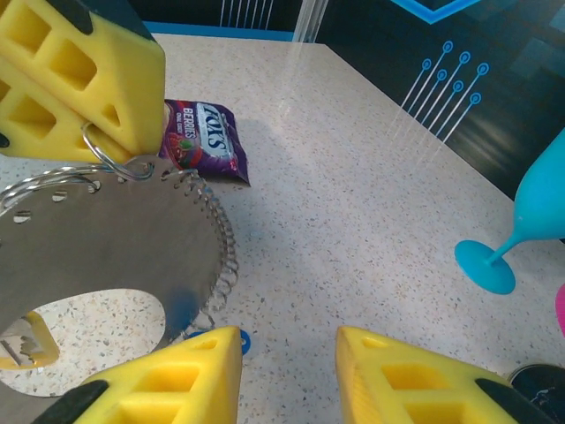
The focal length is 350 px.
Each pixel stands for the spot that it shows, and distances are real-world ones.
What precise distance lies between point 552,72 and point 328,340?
1.538 ft

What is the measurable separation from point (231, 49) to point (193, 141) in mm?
344

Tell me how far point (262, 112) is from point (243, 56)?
0.603 ft

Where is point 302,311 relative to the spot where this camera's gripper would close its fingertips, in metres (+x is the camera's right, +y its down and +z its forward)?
(0.014, 0.047, 0.202)

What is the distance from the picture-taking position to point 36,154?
0.338 ft

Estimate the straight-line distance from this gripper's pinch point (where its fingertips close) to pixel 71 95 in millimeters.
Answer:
91

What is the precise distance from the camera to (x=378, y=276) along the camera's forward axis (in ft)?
1.132

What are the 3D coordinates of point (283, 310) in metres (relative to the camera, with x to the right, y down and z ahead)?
(0.000, 0.080, 0.290)

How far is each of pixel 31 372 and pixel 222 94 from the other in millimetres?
410

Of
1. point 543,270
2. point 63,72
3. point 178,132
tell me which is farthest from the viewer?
point 543,270

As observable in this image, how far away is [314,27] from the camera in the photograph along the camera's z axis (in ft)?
2.595

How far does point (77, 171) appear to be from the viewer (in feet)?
0.348

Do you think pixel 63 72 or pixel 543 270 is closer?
pixel 63 72

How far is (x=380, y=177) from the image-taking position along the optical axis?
46.9 cm

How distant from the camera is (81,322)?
0.240 metres

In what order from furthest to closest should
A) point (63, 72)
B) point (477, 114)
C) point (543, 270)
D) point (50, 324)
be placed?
1. point (477, 114)
2. point (543, 270)
3. point (50, 324)
4. point (63, 72)

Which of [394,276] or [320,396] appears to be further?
[394,276]

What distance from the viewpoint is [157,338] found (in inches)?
9.72

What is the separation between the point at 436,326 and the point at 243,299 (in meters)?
0.184

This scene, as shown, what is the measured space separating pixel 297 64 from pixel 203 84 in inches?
8.97

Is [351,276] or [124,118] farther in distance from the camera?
[351,276]

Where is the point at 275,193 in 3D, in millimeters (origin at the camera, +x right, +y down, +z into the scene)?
(-9, -25, 389)

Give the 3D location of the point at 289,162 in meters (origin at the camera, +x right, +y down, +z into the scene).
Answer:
(0.007, -0.066, 0.435)

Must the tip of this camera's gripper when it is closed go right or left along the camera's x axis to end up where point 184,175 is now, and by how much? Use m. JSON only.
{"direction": "left", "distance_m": 0.038}

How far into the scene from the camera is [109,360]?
0.228 metres

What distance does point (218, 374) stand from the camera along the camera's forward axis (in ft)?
0.221

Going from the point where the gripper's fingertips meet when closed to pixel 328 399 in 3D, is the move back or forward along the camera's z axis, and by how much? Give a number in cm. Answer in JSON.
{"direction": "forward", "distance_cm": 15.7}
